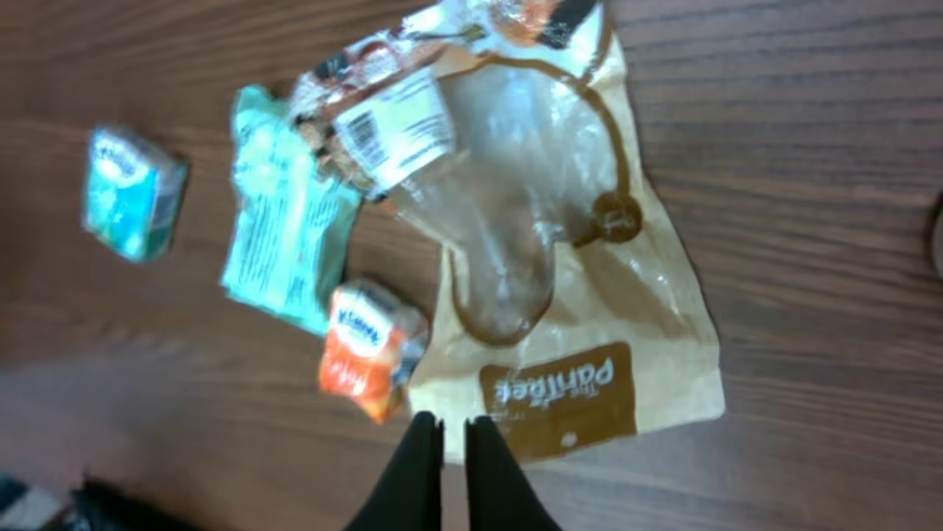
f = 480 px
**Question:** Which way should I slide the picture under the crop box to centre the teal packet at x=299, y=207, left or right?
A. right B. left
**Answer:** A.

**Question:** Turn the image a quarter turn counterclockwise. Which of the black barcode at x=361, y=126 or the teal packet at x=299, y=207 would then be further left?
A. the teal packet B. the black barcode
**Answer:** B.

